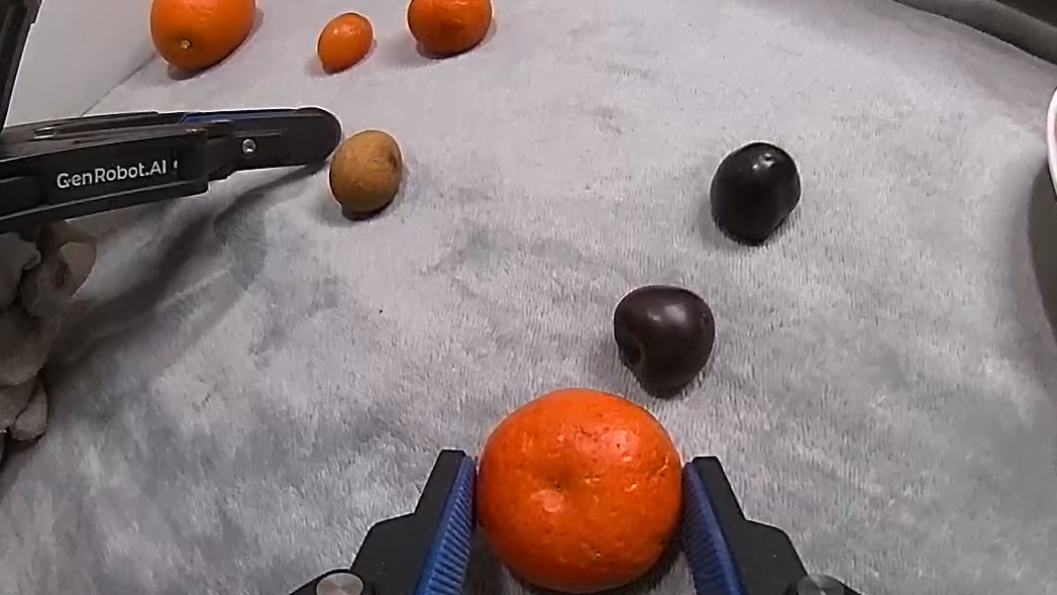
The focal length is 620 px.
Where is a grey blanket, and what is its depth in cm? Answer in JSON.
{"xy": [923, 393], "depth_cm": 13.5}
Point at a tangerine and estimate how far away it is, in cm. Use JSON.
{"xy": [575, 471], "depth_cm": 10.7}
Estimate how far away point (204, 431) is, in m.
0.153
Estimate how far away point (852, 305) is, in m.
0.153
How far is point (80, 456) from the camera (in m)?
0.152
